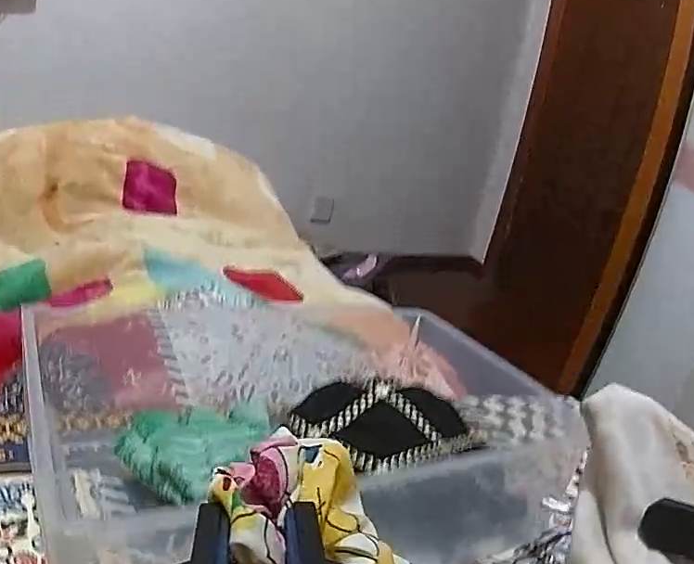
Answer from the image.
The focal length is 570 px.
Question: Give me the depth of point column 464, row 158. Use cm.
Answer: About 236.9cm.

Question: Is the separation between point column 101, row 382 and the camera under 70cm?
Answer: Yes.

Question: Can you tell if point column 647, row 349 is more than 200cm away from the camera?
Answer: No.

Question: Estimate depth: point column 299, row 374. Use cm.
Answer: About 42.3cm.

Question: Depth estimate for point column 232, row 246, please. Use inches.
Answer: About 31.6in.

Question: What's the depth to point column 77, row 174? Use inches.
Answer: About 28.8in.

